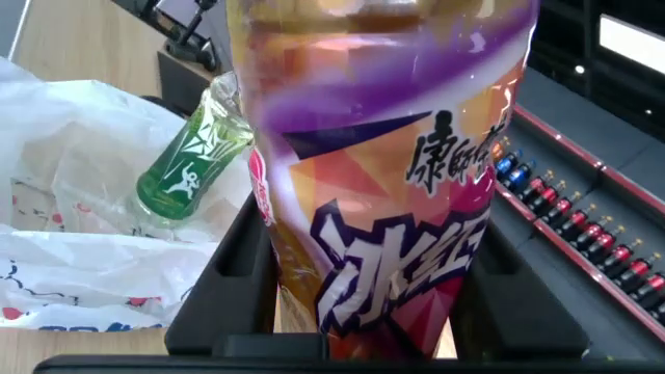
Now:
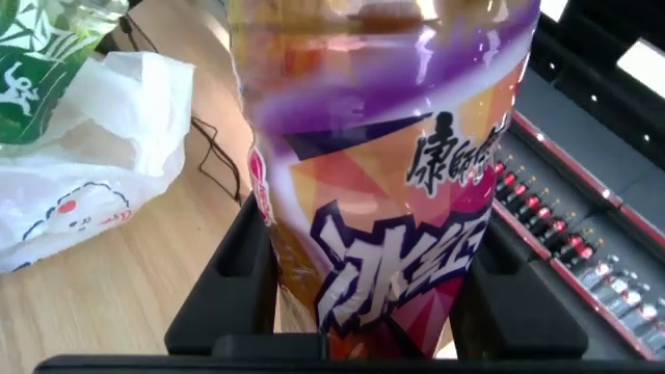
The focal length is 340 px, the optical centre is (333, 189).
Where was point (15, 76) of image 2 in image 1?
[188, 172]
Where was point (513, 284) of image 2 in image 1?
on the gripper
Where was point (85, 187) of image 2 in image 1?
hidden
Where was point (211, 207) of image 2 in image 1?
hidden
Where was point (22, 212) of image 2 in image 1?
[182, 277]
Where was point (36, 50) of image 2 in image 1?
[206, 155]
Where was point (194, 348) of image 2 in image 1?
on the gripper
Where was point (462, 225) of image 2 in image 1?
on the gripper
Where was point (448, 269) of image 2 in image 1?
on the gripper
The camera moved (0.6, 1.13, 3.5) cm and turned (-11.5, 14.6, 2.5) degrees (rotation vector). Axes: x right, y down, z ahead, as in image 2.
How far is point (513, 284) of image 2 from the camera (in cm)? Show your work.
Same point in image 1: it moves with the camera, so can't triangulate
Depth by eye ~ 7.7 cm
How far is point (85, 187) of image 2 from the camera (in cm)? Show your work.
Same point in image 1: hidden, so can't triangulate
Depth by eye ~ 22.2 cm
